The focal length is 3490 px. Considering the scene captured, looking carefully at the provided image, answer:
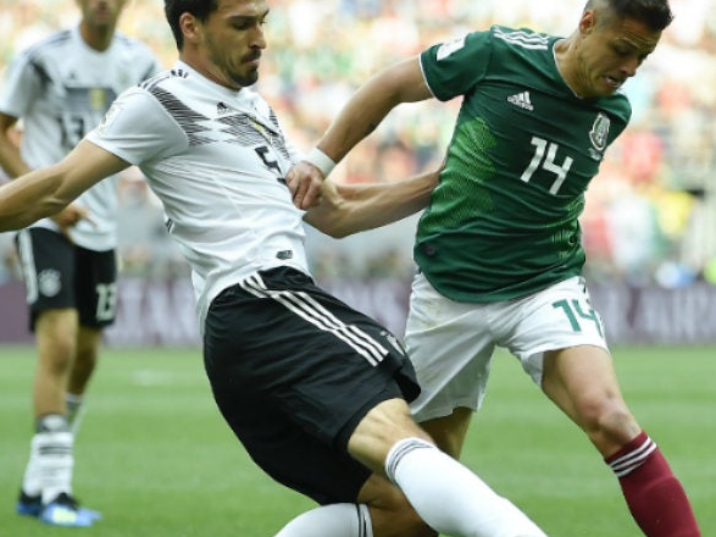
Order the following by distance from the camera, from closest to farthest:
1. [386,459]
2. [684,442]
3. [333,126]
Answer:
[386,459] → [333,126] → [684,442]

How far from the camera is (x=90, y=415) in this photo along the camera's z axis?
27639 mm

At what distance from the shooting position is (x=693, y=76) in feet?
198

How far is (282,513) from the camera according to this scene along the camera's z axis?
1683cm

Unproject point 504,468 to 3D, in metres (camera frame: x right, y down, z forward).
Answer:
(0.86, 1.17, 20.47)

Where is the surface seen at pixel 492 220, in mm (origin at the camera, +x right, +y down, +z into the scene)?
(421, -151, 10959)

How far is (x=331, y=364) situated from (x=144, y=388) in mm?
24032

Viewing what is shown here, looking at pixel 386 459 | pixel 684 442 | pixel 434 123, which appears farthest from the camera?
pixel 434 123

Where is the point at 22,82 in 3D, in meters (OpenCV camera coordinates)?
(-1.57, -0.87, 16.33)

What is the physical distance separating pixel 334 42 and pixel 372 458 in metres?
52.2

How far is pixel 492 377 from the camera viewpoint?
36.5 meters

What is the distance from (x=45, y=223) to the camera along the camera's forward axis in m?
16.2

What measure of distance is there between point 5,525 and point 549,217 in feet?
17.7

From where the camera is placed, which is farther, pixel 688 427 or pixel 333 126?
pixel 688 427

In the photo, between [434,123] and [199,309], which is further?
[434,123]

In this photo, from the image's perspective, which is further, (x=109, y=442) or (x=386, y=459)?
(x=109, y=442)

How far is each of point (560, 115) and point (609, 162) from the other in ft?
147

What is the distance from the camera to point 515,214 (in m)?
10.9

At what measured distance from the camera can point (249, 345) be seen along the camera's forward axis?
31.1ft

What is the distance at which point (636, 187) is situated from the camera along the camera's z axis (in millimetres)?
55690

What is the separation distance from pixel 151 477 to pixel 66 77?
3.79m

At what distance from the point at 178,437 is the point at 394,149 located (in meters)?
28.5

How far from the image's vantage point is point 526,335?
1067 cm
